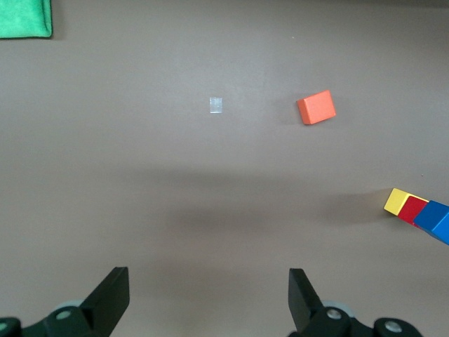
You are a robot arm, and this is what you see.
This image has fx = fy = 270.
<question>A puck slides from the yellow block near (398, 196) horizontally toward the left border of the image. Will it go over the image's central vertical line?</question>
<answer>Yes</answer>
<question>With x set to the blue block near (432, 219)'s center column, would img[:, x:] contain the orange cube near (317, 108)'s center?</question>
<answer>No</answer>
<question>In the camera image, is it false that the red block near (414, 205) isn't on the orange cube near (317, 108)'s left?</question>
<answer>No</answer>
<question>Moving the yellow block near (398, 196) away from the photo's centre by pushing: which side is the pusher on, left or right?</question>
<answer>Left</answer>
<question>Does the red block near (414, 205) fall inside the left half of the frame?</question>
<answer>No</answer>
